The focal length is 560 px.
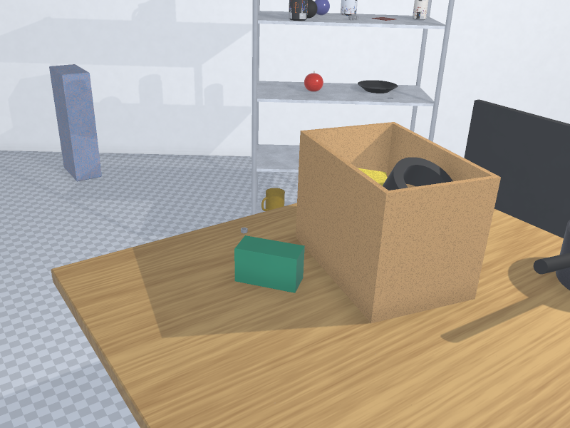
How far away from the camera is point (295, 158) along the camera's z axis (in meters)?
2.410

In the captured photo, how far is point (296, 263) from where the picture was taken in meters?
0.920

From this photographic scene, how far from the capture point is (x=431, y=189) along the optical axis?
808mm

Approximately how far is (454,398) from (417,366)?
70 mm

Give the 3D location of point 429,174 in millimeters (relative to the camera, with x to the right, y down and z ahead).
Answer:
(239, -66, 935)

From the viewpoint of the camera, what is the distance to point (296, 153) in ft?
8.096

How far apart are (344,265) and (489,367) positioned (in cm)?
26.9

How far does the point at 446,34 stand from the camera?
2.066 metres

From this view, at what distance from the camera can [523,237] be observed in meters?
1.153

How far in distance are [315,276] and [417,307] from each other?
0.189 metres

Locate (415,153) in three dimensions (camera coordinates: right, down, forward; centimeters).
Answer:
(24.0, -11.0, 103.2)

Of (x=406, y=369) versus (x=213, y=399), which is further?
(x=406, y=369)

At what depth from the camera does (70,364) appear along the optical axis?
206.5 cm

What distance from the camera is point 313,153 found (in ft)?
3.241

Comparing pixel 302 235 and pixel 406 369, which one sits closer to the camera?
pixel 406 369

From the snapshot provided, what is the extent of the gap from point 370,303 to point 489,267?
0.995 feet
